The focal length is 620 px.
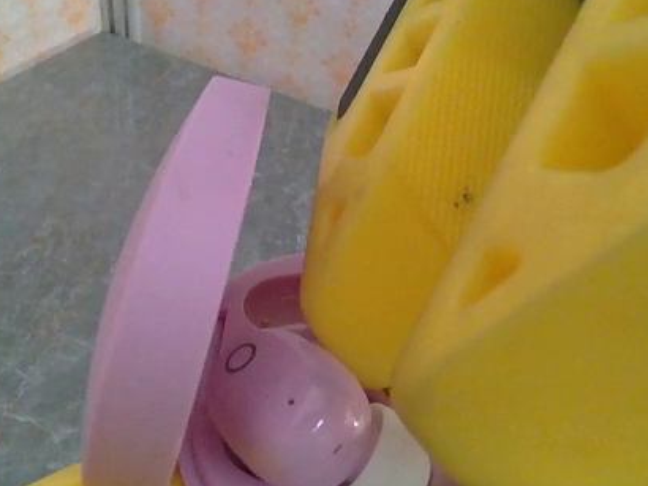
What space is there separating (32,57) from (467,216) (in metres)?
0.820

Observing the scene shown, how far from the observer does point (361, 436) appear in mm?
79

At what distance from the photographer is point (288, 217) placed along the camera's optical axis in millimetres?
614

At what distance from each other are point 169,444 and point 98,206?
561 mm

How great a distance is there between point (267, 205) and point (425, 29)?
21.52 inches

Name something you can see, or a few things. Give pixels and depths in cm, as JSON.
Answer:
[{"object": "round pink case", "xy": [166, 355], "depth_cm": 6.1}]

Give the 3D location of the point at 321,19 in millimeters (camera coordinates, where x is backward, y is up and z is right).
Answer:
(-763, 279, -3)

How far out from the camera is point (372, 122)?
0.084 m

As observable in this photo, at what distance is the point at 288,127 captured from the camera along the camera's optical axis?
733mm

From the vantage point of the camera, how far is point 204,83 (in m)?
0.779

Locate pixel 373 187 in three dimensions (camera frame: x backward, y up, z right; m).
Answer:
(-0.072, 0.006, 0.006)

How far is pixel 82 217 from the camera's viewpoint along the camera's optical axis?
0.573 meters

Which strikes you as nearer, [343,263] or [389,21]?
[343,263]

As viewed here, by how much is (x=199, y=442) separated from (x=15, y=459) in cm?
38.8

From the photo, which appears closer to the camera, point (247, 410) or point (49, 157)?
point (247, 410)

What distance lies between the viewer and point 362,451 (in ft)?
0.258

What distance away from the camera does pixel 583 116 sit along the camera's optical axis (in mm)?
49

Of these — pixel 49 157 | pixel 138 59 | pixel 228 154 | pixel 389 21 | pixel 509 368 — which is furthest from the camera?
pixel 138 59
